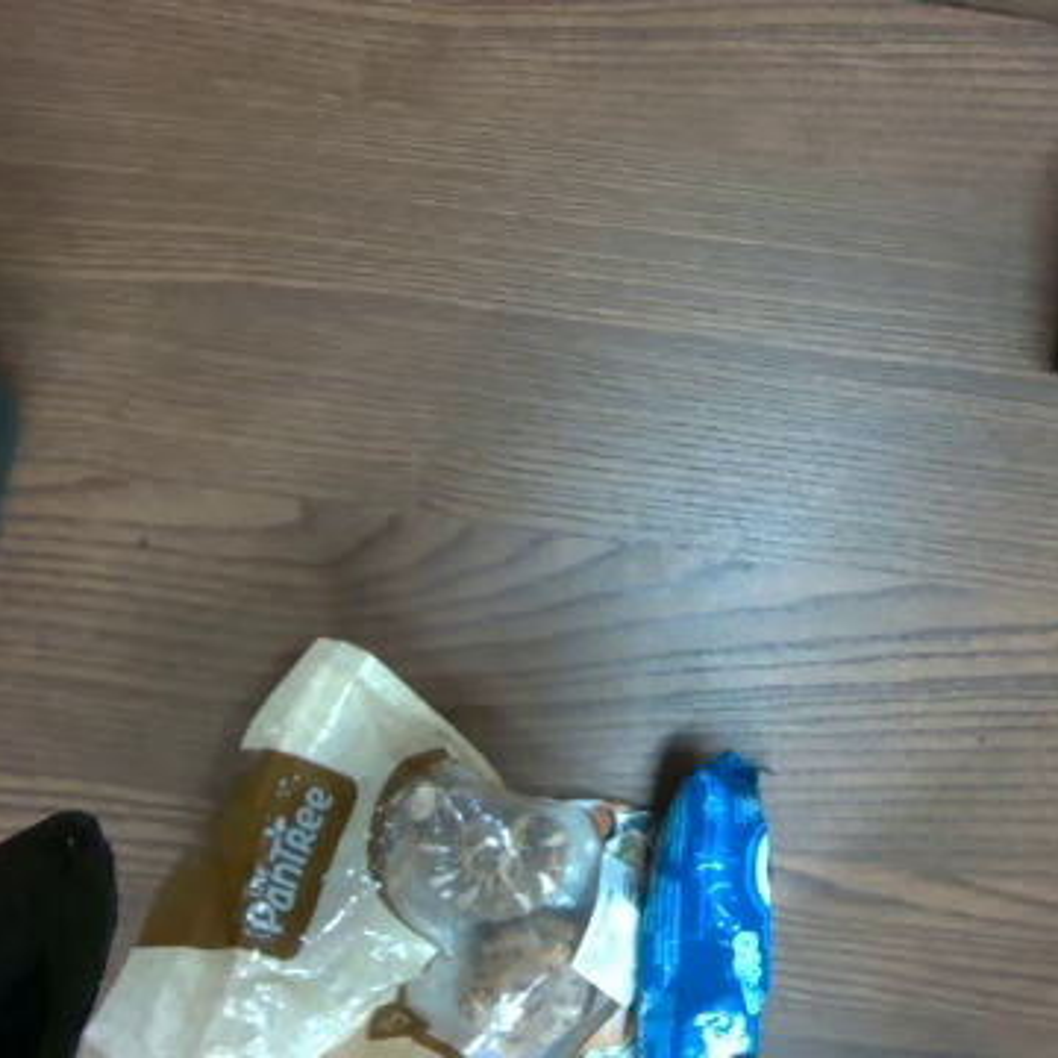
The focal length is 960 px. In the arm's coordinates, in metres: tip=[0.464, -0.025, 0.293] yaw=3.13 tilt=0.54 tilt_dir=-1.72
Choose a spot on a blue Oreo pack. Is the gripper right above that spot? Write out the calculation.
Blue Oreo pack: at (706, 900)
Going straight down, the gripper lands at: (540, 669)
Gap right in the picture ≈ 0.061 m
Gap up in the picture ≈ -0.081 m
Picture right, in the arm's axes = (cos(yaw), sin(yaw)) = (cos(3.13), sin(3.13)) = (-1.000, 0.012)
Picture up, in the arm's axes = (-sin(yaw), cos(yaw)) = (-0.012, -1.000)
Move = gap right × picture right + gap up × picture up = 0.061 × (-1.000, 0.012) + (-0.081) × (-0.012, -1.000) = (-0.060, 0.082) m
New position = tip + move = (0.464, -0.025) + (-0.060, 0.082) = (0.404, 0.057) m
Length of the move = √((-0.060)² + 0.082²) = 0.102 m
Lined up (within 0.02 m)? 0.102 ≥ 0.02, so no
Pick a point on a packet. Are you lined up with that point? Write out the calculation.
Packet: at (395, 921)
Going straight down, the gripper lands at: (540, 669)
Gap right in the picture ≈ -0.052 m
Gap up in the picture ≈ -0.091 m
Picture right, in the arm's axes = (cos(yaw), sin(yaw)) = (cos(3.13), sin(3.13)) = (-1.000, 0.012)
Picture up, in the arm's axes = (-sin(yaw), cos(yaw)) = (-0.012, -1.000)
Move = gap right × picture right + gap up × picture up = -0.052 × (-1.000, 0.012) + (-0.091) × (-0.012, -1.000) = (0.053, 0.090) m
New position = tip + move = (0.464, -0.025) + (0.053, 0.090) = (0.517, 0.065) m
Length of the move = √(0.053² + 0.090²) = 0.104 m
Lined up (within 0.02 m)? 0.104 ≥ 0.02, so no
